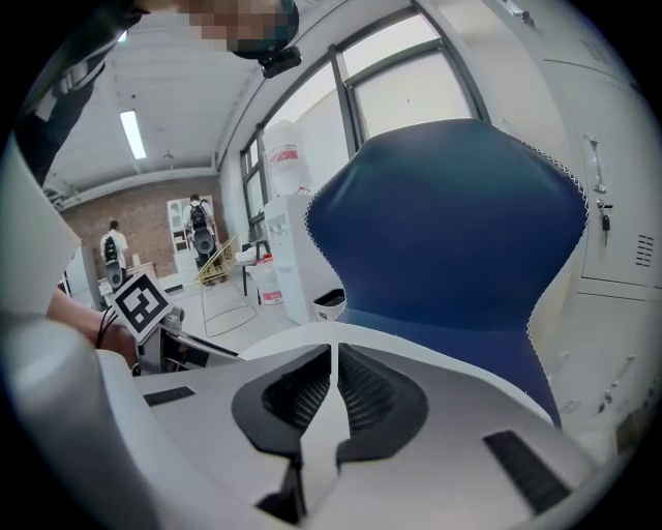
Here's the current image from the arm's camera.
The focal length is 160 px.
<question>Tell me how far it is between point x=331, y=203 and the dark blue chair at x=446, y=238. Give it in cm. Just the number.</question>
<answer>21.1</answer>
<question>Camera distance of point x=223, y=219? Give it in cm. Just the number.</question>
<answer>345.1</answer>
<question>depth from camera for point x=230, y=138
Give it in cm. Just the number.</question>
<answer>220.5</answer>
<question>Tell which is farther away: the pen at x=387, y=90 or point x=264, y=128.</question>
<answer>not in the image</answer>
